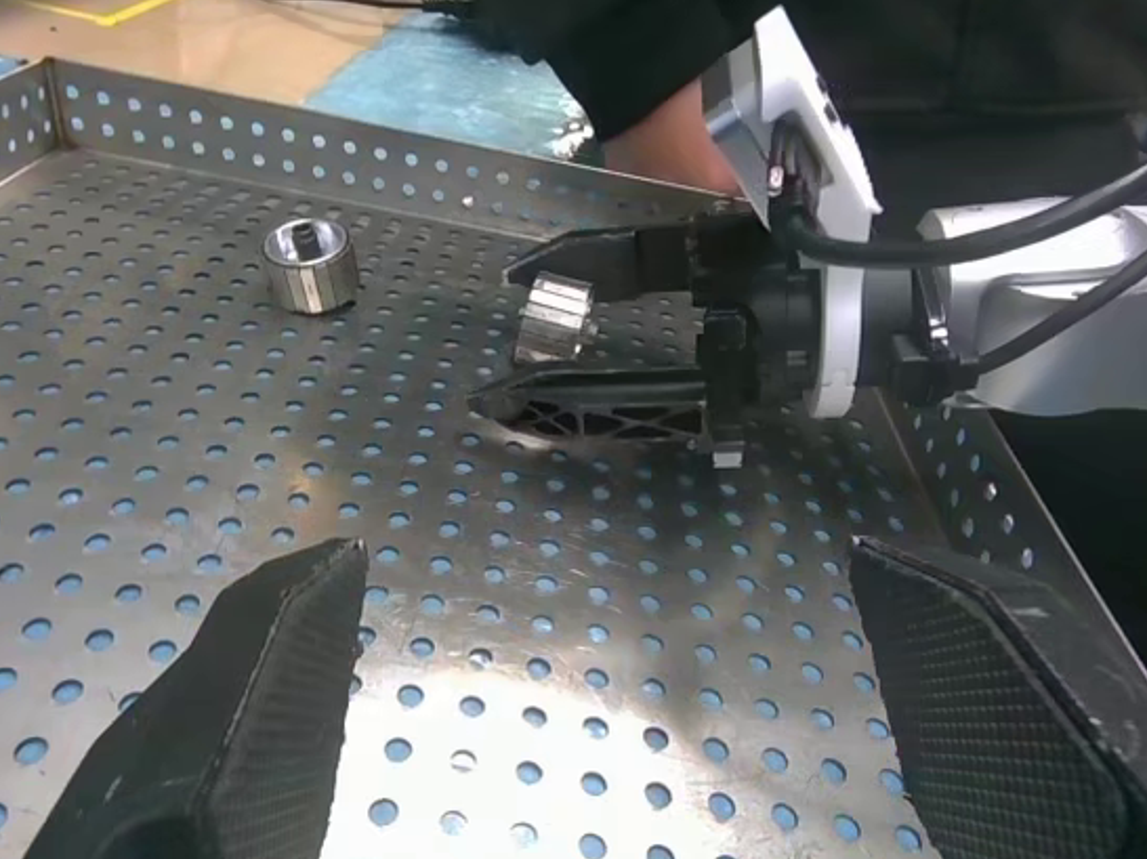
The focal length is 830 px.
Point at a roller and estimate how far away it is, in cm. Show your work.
Pixel: (559, 318)
Opposite edges: (519, 317), (592, 327)
Size in pixels = √((592 - 519)² + (327 - 317)²) = 74 px
Physical size ≈ 2.6 cm
Distance from the camera = focal length · physical size / size in pixels = 830 · 2.6 / 74 = 29.2 cm
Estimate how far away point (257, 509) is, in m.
0.228
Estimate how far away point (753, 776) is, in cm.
19.1
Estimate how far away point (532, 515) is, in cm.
24.7
